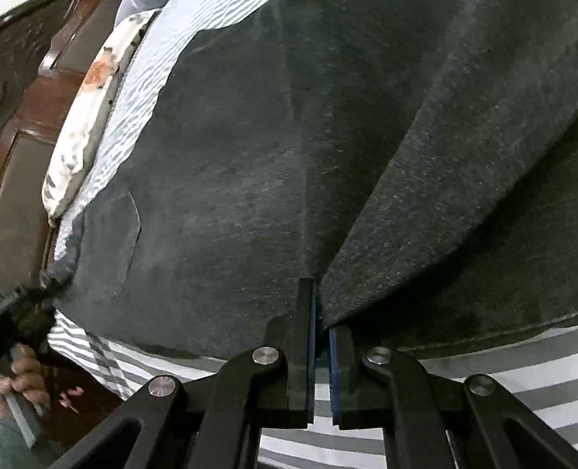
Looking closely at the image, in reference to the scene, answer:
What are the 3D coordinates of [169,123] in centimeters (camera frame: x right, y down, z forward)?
(-9.8, -8.7, 24.4)

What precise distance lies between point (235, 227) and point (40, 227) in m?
1.062

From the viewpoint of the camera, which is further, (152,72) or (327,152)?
(152,72)

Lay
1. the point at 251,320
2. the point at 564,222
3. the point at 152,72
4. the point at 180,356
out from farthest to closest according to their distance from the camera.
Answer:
the point at 152,72 > the point at 180,356 > the point at 251,320 > the point at 564,222

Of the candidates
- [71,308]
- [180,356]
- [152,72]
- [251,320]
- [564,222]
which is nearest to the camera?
[564,222]

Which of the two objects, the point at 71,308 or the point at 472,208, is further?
the point at 71,308

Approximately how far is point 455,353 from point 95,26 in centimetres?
168.3

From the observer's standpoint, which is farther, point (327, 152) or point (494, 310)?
point (327, 152)

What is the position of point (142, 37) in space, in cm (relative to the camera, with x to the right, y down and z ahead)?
(-46.3, -58.4, 80.9)

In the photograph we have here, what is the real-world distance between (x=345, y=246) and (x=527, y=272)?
0.058 meters

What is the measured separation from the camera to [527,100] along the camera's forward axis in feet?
0.232

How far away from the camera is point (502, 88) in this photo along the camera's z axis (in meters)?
0.076

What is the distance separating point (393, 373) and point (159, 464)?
5.5 centimetres

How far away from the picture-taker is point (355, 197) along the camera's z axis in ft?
0.369

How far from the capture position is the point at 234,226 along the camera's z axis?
0.164 metres

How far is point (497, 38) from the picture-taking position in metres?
0.076

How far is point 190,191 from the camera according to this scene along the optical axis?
0.204 m

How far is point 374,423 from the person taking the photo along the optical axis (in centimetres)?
6.7

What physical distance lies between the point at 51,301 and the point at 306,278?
0.400 meters

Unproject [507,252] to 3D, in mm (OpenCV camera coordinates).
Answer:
(65, 7, 84)

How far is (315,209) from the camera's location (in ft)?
0.392

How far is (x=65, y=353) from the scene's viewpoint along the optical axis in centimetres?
50.1

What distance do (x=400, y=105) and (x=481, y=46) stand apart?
37 mm
